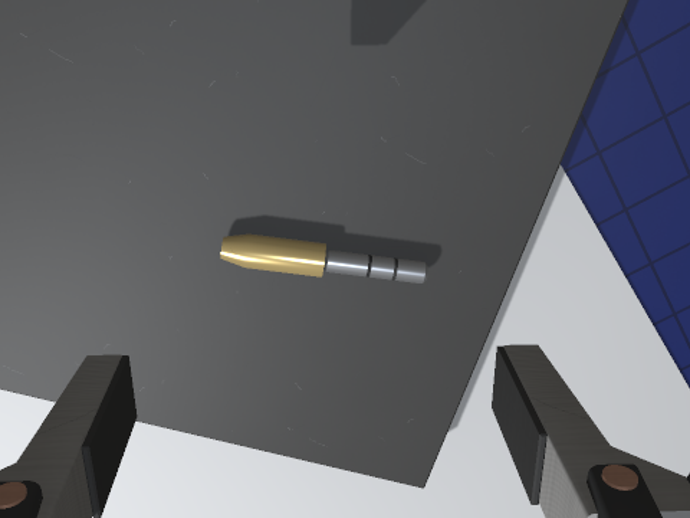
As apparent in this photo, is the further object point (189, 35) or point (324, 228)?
point (324, 228)

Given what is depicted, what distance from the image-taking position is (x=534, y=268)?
0.242 meters

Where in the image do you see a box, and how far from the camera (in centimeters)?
(262, 144), 20.2 centimeters

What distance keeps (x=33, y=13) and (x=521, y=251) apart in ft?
0.486

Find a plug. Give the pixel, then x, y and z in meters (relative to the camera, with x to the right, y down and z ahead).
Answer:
[315, 259], at (-0.008, 0.000, 0.205)

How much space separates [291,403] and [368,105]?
0.319 feet

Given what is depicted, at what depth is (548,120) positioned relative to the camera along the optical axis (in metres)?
0.202

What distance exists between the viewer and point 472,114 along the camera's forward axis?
20.1 cm

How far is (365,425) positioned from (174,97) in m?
0.118

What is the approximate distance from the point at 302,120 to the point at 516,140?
0.059 metres

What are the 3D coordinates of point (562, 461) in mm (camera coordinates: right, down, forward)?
(31, 29, 106)

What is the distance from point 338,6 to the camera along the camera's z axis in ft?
0.620

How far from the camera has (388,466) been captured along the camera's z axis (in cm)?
24.4

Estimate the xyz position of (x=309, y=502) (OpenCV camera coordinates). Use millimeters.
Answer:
(-13, 92, 276)

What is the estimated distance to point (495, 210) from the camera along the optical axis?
0.211m

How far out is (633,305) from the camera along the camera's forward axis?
24.9cm

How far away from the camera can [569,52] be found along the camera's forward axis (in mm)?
195
